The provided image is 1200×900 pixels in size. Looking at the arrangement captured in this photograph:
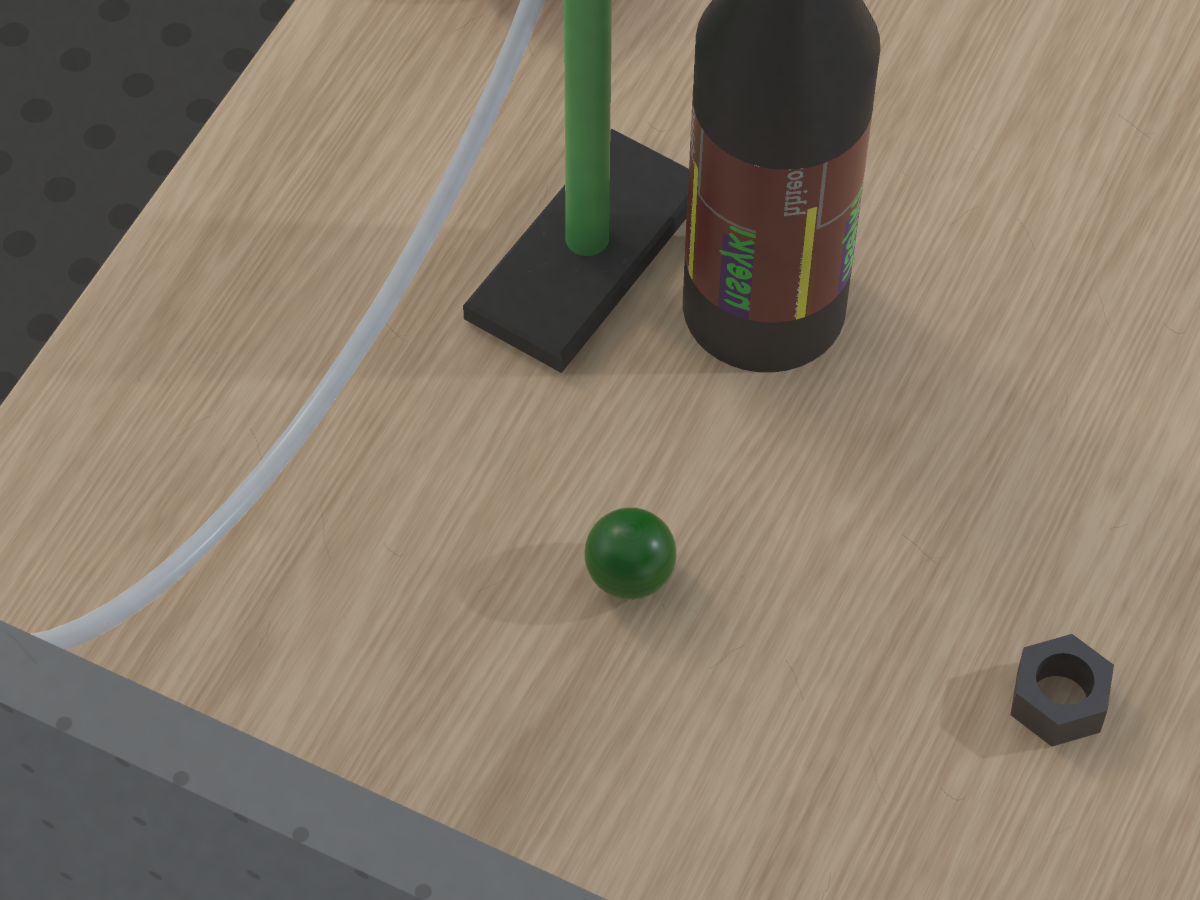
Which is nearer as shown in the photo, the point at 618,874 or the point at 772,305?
the point at 618,874

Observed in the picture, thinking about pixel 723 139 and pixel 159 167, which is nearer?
pixel 723 139

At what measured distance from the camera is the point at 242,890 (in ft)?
2.523

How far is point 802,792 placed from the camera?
1231 millimetres

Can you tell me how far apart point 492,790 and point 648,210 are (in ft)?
0.985

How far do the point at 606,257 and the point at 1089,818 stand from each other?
0.343 m

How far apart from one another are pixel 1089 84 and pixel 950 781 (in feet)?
1.272

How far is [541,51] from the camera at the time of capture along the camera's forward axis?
1447 millimetres

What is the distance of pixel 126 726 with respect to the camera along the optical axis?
0.738m

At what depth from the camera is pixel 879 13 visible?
146.1 cm

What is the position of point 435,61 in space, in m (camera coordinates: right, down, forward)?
(-0.081, -0.190, 1.443)

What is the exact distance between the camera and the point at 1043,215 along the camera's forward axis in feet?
4.574

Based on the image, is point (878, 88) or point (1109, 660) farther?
point (878, 88)

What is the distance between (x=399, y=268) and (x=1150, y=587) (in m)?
0.360

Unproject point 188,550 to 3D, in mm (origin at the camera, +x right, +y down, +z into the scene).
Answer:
(-160, 39, 1144)

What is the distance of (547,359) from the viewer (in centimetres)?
134.0

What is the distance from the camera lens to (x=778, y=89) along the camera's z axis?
1182 millimetres
